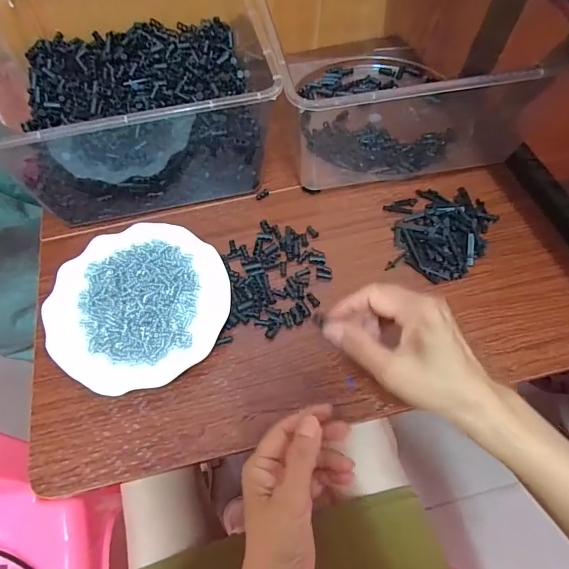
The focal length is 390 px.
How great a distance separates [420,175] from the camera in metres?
0.49

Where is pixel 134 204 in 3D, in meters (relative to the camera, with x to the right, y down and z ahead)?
(-0.177, -0.093, 0.447)

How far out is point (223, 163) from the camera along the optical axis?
43.3 centimetres

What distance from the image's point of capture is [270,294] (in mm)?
414

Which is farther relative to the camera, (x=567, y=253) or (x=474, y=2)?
(x=474, y=2)

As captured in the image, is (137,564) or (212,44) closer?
(137,564)

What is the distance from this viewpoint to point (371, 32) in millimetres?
631

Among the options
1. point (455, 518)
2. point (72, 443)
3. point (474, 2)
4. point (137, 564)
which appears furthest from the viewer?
point (455, 518)

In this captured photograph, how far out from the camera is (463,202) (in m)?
0.48

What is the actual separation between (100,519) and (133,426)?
29.0cm

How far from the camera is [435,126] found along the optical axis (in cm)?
53.6

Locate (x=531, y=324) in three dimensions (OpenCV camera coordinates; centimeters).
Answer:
(23.9, 3.9, 40.7)

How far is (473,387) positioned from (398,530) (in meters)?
0.22

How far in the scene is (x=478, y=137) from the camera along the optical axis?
20.47 inches

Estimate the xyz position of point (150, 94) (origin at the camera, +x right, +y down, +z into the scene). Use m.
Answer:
(-0.169, -0.238, 0.481)

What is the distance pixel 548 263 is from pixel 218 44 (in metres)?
0.48

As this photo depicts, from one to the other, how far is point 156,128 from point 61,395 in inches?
12.87

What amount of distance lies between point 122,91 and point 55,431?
15.76 inches

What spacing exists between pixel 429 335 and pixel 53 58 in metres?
0.53

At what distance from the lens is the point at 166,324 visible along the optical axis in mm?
382

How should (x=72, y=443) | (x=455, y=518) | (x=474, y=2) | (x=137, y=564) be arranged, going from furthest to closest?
(x=455, y=518) → (x=474, y=2) → (x=137, y=564) → (x=72, y=443)

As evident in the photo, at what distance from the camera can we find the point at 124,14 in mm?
514

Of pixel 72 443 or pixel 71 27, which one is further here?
pixel 71 27
